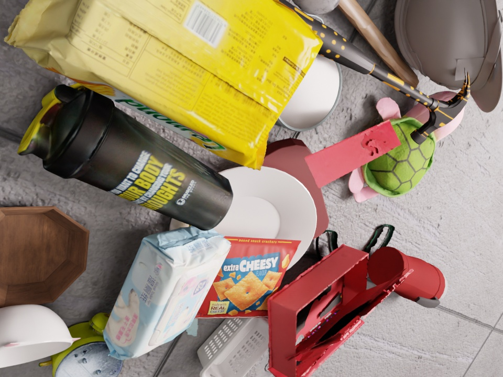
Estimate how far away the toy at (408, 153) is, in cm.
79.4
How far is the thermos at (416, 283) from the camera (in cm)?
93.4
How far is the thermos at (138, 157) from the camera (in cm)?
52.8
